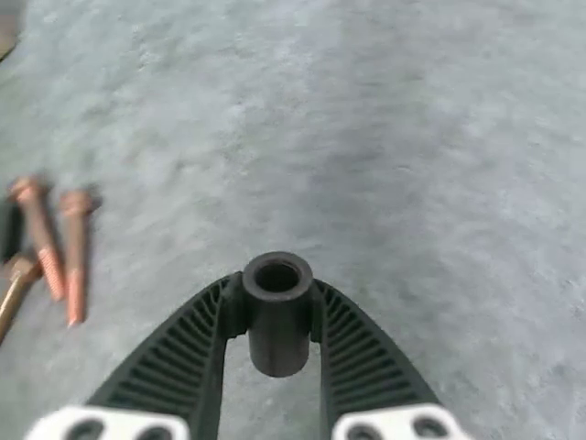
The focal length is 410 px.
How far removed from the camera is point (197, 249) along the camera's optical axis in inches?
9.19

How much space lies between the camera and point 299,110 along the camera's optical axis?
24.3 cm

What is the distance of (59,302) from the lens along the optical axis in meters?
0.236

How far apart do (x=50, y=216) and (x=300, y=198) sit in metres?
0.150

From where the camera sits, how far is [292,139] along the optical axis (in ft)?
0.788

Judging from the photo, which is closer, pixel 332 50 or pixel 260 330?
pixel 260 330

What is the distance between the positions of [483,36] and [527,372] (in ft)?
0.607

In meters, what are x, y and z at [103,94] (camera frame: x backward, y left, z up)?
(-0.260, 0.124, 0.079)

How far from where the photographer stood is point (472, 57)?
0.783 feet

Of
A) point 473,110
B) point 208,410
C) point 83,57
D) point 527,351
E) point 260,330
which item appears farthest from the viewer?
point 83,57

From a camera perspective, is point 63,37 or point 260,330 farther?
point 63,37

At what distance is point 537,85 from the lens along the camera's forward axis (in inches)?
9.10

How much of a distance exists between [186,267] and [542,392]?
0.193m

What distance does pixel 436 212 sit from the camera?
0.223 m

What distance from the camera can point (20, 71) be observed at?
27.1cm

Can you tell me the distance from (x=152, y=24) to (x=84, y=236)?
5.57 inches

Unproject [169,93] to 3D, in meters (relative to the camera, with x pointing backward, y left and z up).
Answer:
(-0.255, 0.082, 0.078)
